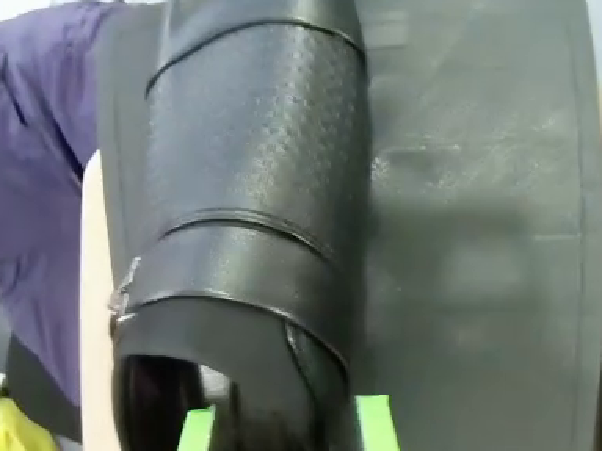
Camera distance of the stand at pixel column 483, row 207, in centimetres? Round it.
21cm.
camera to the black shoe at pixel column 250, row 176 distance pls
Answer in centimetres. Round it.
17cm.
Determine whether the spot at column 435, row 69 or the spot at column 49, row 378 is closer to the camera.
The spot at column 435, row 69.
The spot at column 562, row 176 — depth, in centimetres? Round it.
20cm.
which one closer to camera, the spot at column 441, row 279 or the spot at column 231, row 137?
The spot at column 231, row 137.
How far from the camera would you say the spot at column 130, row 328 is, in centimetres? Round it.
15cm.
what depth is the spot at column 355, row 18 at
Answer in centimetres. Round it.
20cm.
